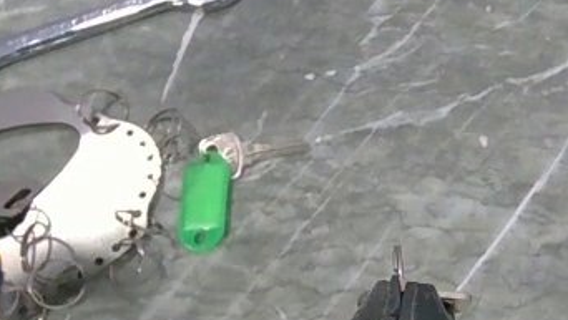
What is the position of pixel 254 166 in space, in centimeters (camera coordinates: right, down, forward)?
(-1.2, 0.3, 35.6)

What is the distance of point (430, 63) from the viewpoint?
1.175 ft

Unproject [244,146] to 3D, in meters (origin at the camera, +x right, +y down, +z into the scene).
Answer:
(-0.017, -0.006, 0.362)

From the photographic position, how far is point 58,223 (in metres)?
0.365

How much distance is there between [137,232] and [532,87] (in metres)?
0.201

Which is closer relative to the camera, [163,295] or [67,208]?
[163,295]

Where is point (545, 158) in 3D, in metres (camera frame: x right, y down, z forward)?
(0.122, -0.001, 0.324)

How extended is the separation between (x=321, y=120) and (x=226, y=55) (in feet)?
0.208

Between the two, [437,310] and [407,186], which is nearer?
[437,310]

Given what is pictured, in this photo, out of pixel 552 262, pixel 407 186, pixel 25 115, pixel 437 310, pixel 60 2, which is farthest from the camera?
pixel 60 2

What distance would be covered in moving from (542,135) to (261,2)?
0.537 feet

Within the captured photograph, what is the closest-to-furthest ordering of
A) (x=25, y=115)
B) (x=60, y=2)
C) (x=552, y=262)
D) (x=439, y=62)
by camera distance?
(x=552, y=262) → (x=439, y=62) → (x=25, y=115) → (x=60, y=2)

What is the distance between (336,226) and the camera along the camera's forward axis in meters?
0.334

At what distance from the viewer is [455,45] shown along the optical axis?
0.359m

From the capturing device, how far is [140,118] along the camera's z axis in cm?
38.2

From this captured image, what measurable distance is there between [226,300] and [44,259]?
90 millimetres

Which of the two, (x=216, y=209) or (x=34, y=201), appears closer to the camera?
(x=216, y=209)

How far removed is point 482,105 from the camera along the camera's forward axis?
0.343 metres

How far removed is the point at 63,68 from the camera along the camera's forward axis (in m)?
0.404

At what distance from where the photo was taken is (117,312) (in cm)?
34.2

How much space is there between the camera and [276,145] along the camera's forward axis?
358 mm

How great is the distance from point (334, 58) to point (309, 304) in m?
0.126

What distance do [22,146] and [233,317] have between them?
0.143 m
